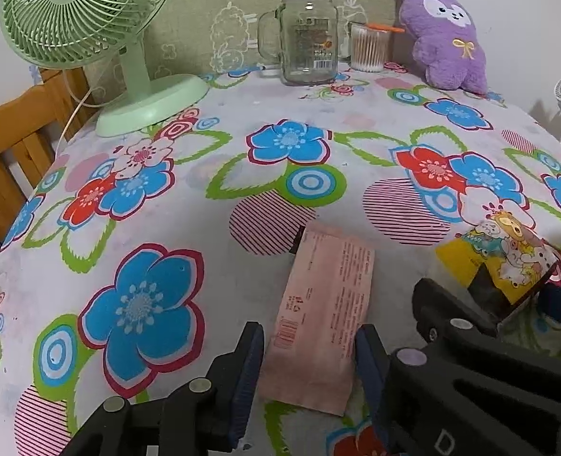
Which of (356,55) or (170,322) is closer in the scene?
(170,322)

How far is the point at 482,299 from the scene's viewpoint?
0.104 metres

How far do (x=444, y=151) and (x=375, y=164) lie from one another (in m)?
0.076

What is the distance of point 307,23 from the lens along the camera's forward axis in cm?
29.5

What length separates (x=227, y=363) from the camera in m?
0.087

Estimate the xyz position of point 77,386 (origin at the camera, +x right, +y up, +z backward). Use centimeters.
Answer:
(-11.3, -8.0, -11.3)

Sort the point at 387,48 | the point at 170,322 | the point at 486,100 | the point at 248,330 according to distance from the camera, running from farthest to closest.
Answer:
the point at 387,48, the point at 486,100, the point at 170,322, the point at 248,330

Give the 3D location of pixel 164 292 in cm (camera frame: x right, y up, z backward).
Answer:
(-6.5, -3.4, -15.1)

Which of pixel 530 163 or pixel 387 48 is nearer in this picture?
pixel 530 163

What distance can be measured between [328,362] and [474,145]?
0.834 feet

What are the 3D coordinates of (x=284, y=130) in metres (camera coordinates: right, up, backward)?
(0.003, 0.091, -0.263)

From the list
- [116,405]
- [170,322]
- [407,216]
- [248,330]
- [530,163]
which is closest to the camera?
[116,405]

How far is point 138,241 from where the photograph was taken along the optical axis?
0.182 m

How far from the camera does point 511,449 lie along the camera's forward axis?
1.05 inches

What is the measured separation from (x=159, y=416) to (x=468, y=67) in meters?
0.499

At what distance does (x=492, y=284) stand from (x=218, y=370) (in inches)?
4.73

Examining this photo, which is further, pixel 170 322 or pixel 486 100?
pixel 486 100

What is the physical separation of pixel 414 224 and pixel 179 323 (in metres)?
0.147

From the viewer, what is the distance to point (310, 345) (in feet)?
0.368

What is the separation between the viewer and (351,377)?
0.104m

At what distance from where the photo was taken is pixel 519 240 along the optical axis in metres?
0.120

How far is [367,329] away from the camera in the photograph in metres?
0.106

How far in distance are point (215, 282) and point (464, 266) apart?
0.413ft
